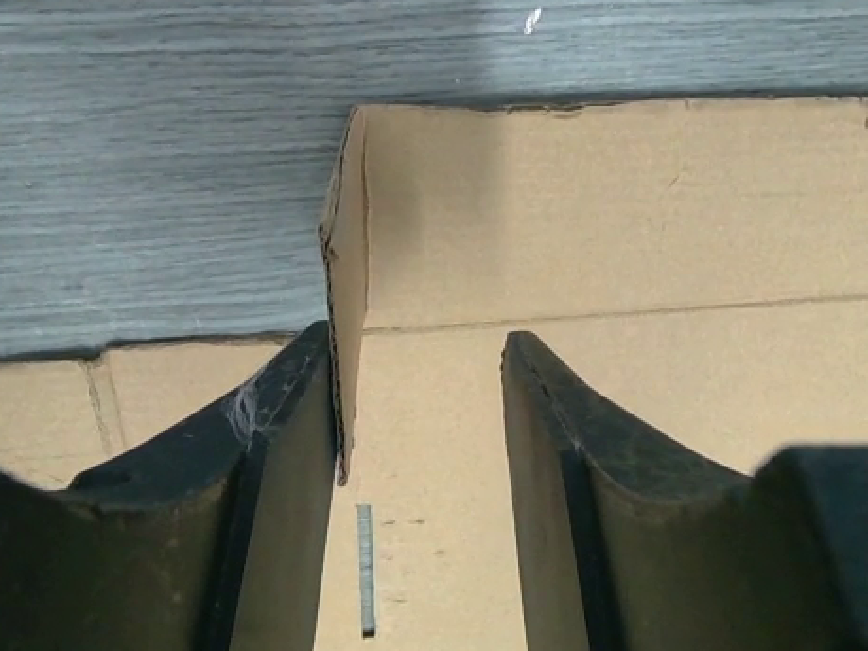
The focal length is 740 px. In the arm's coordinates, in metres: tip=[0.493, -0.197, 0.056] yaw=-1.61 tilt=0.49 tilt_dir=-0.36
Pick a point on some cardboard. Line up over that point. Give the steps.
Cardboard: pixel (785, 271)
Spot straight below the gripper: (391, 253)
Error right in the picture: about 0.110 m
Error up in the picture: about -0.011 m
Picture right, in the arm's axes = (cos(yaw), sin(yaw)) = (cos(-1.61), sin(-1.61)) = (-0.039, -0.999)
Picture up, in the arm's axes = (-sin(yaw), cos(yaw)) = (0.999, -0.039)
Move = error right * picture right + error up * picture up = 0.110 * (-0.039, -0.999) + (-0.011) * (0.999, -0.039) = (-0.015, -0.109) m
New position = tip + move = (0.493, -0.197) + (-0.015, -0.109) = (0.478, -0.306) m
Length of the move = sqrt((-0.015)^2 + (-0.109)^2) = 0.110 m
Lined up already (within 0.02 m)? 0.110 >= 0.02, so no
